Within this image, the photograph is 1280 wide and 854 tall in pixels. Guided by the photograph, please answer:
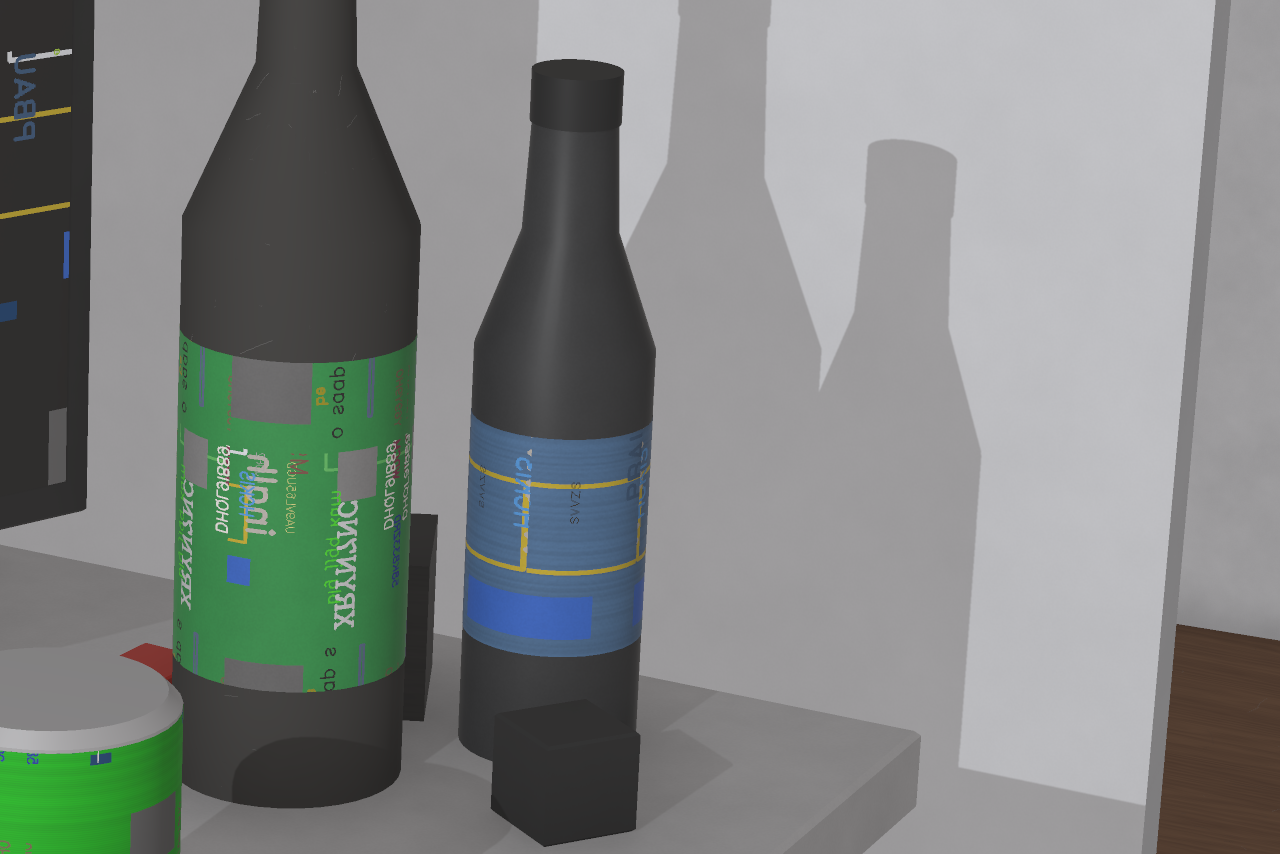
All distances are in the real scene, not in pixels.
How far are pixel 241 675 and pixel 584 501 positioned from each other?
0.126 metres

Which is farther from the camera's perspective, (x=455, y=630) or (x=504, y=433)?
(x=455, y=630)

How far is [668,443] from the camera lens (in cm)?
192.4

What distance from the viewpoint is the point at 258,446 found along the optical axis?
1.509 m

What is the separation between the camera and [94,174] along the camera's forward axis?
2.005 metres

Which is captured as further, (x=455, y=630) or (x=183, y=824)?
(x=455, y=630)

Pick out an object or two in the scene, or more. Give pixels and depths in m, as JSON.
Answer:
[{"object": "bottle", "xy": [559, 431], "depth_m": 1.553}]

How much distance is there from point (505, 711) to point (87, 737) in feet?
1.003

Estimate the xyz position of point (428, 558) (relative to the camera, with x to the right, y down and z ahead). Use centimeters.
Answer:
(-7.1, 4.4, 161.7)

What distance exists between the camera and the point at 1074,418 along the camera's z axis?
1848 mm

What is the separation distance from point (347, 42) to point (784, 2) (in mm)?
387

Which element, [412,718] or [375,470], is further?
[412,718]

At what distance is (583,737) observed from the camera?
1.523m

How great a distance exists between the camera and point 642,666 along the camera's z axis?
1955 millimetres

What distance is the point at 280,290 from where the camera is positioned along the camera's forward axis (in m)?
1.493

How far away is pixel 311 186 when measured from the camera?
4.894 feet

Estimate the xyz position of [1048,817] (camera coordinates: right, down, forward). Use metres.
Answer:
(0.162, 0.155, 1.896)

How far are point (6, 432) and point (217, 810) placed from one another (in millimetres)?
140
